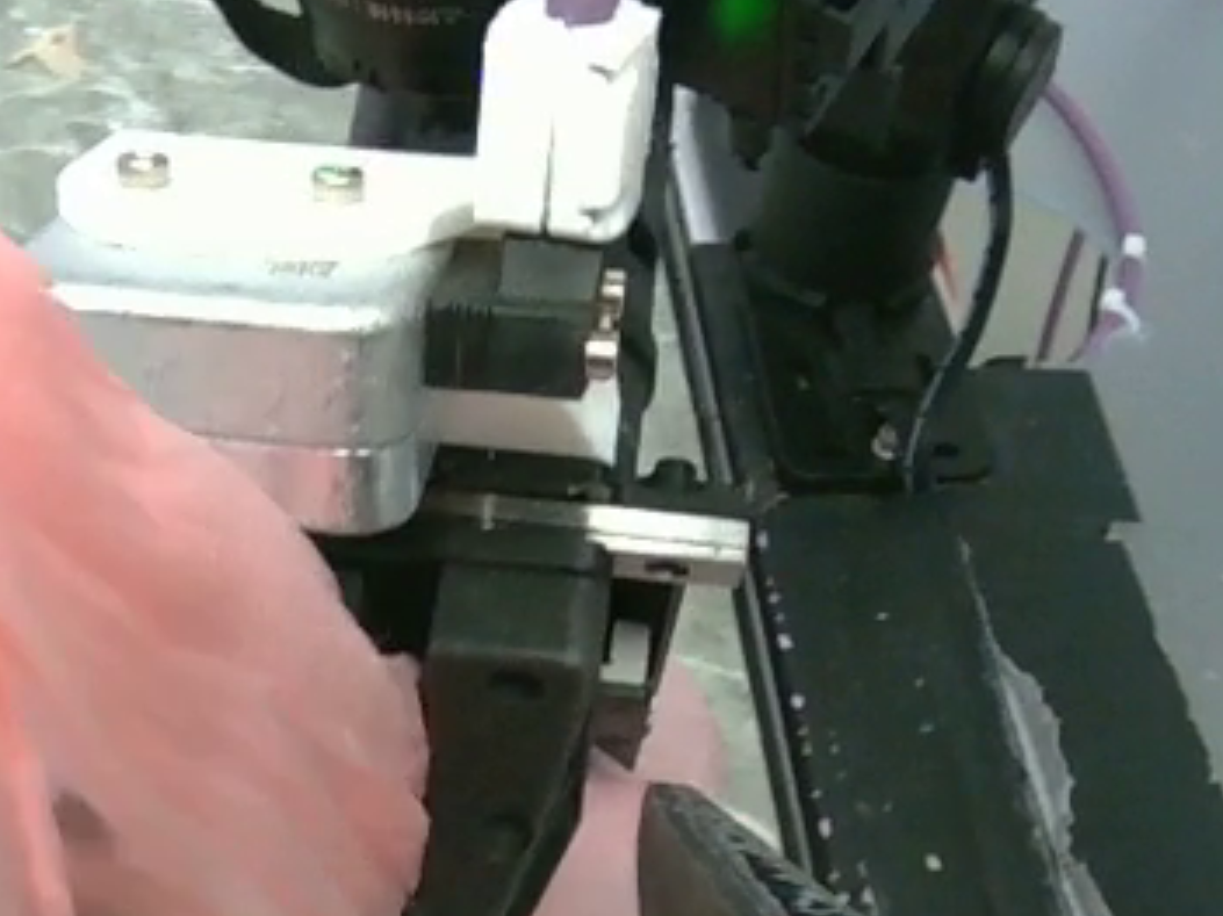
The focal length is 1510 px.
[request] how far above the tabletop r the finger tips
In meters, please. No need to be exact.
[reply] Approximately 0.23 meters.
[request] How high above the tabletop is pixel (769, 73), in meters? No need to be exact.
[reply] Approximately 0.20 meters.
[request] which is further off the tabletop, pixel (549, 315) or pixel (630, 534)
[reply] Pixel (549, 315).
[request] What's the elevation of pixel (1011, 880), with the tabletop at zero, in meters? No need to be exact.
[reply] Approximately 0.00 meters.
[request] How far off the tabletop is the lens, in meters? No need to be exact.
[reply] Approximately 0.37 meters.
